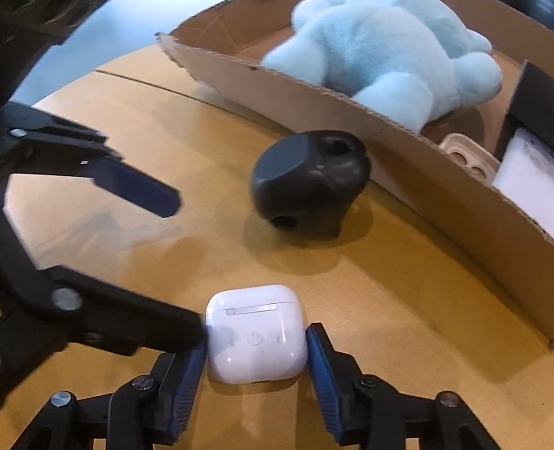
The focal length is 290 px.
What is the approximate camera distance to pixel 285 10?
31.6 cm

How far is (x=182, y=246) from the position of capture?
0.167m

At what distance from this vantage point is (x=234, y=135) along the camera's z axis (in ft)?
0.815

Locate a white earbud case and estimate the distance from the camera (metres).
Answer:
(257,334), 0.105 metres

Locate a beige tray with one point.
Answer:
[466, 160]

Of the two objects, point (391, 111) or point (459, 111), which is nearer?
point (391, 111)

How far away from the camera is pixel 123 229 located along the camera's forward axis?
175mm

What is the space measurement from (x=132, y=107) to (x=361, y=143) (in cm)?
30.7

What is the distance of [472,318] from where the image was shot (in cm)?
13.5

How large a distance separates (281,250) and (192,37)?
282 millimetres

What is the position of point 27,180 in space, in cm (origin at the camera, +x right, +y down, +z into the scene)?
(-27.2, -5.7, 22.3)

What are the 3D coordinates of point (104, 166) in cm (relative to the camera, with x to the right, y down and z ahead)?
(-8.3, -3.1, 11.9)

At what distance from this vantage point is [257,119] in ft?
0.865

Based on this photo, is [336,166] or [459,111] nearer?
[336,166]

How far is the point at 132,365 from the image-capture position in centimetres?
12.3

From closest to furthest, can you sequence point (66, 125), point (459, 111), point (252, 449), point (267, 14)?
point (252, 449) < point (66, 125) < point (459, 111) < point (267, 14)

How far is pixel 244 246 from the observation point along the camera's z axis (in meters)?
0.167

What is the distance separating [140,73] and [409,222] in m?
0.492

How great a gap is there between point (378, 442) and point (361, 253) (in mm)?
120
